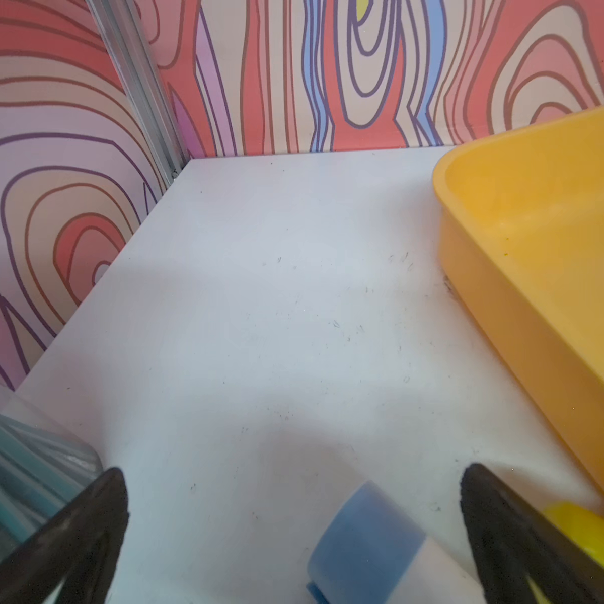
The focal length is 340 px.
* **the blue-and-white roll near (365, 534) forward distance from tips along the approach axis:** 0.014 metres
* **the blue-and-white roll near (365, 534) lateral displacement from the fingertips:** 0.028 metres right
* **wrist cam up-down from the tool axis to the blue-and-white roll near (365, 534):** 0.044 metres down
